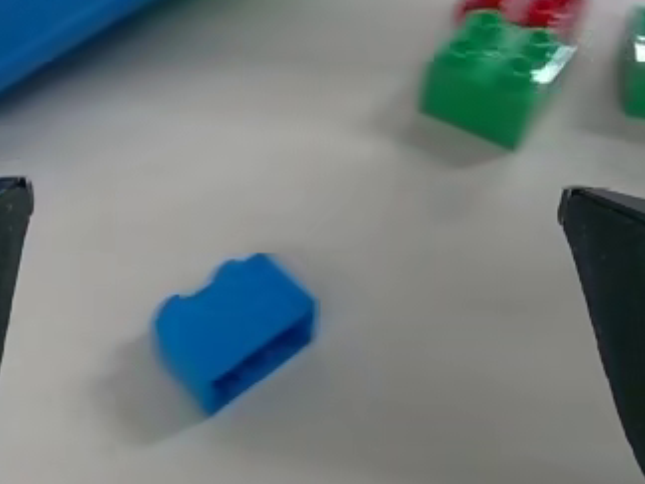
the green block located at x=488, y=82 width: 3.2 centimeters
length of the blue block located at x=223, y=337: 3.4 centimeters
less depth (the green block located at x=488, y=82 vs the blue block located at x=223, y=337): The blue block
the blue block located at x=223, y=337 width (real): 2.3 centimeters
